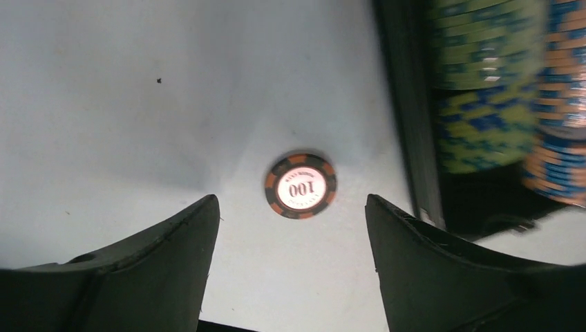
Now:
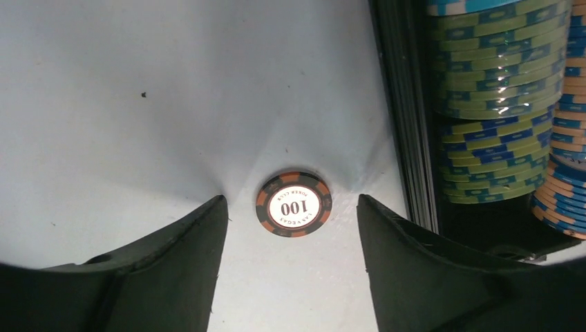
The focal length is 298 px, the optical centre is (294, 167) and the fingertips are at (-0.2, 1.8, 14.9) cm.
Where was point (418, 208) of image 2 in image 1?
[420, 186]
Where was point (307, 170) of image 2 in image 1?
[313, 152]
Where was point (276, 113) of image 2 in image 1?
[283, 97]
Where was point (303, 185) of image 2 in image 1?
[310, 166]
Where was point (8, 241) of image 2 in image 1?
[9, 237]
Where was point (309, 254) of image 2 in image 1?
[315, 237]
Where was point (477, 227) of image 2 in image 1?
[474, 199]
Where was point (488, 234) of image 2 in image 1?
[484, 205]
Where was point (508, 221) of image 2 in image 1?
[502, 193]
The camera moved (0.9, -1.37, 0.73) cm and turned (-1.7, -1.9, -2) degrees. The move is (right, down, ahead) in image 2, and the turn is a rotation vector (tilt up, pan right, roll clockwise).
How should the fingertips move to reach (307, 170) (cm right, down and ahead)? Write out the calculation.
Match in image 1: (313, 152)
Lens distortion: small
Without the rotation = (313, 152) rotated by (1.7, 1.9, 2) degrees = (324, 144)
Disparity in y = 144 − 170 = -26 px
Pixels from centre = 144 − 167 = -23 px
Depth = (focal length × move down − pixels from centre × move ahead) ÷ disparity = (298 × (-1.37) − (-23) × 0.73) ÷ (-26) = (-408.26 − (-16.79)) ÷ (-26) = -391.47 ÷ (-26) = 15.1 cm
Right of the camera = (x − centre x) × depth ÷ focal length = (307 − 294) × 15.1 ÷ 298 = 0.7 cm
Down from the camera = (y − centre y) × depth ÷ focal length = (170 − 167) × 15.1 ÷ 298 = 0.2 cm
From the fingertips = (right, down, depth) − fingertips = (0.7, 0.2, 15.1) − (-0.2, 1.8, 14.9) = (0.9, -1.6, 0.2) cm
Would the fingertips close on that exact spot? maybe
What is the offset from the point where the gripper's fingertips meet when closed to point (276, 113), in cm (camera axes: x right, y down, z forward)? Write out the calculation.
Match in image 1: (283, 97)
Lens distortion: small
Without the rotation = (283, 97) rotated by (1.7, 1.9, 2) degrees = (295, 87)
Disparity in y = 87 − 113 = -26 px
Pixels from centre = 87 − 167 = -80 px
Depth = (focal length × move down − pixels from centre × move ahead) ÷ disparity = (298 × (-1.37) − (-80) × 0.73) ÷ (-26) = (-408.26 − (-58.4)) ÷ (-26) = -349.86 ÷ (-26) = 13.5 cm
Right of the camera = (x − centre x) × depth ÷ focal length = (276 − 294) × 13.5 ÷ 298 = -0.8 cm
Down from the camera = (y − centre y) × depth ÷ focal length = (113 − 167) × 13.5 ÷ 298 = -2.4 cm
From the fingertips = (right, down, depth) − fingertips = (-0.8, -2.4, 13.5) − (-0.2, 1.8, 14.9) = (-0.6, -4.2, -1.4) cm
Would the fingertips close on that exact spot? no
